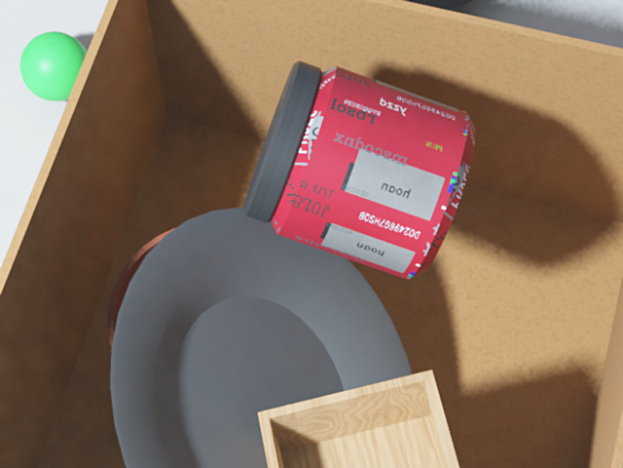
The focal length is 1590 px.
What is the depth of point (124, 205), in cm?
93.1
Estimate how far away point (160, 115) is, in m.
0.965
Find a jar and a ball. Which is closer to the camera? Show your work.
Jar: at (361, 169), depth: about 75.2 cm
Ball: at (52, 64), depth: about 95.7 cm
Comparison: 75.2 < 95.7
Closer to the camera: jar
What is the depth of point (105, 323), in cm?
92.0
